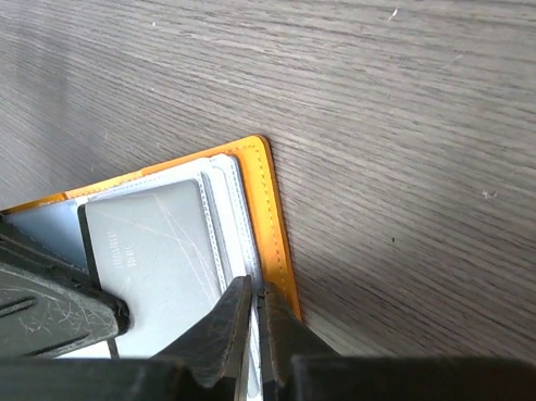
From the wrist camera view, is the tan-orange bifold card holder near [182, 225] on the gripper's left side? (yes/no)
Yes.
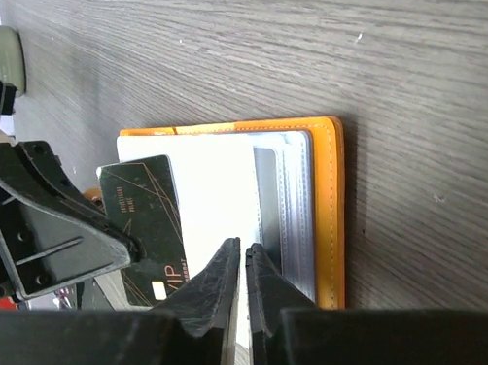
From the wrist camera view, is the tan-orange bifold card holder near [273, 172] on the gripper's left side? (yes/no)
No.
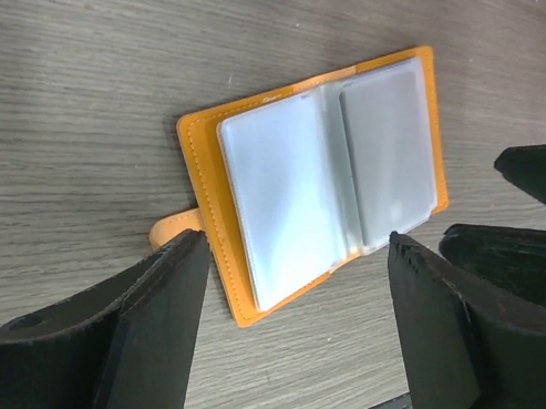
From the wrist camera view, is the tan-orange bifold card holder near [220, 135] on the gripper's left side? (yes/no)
Yes.
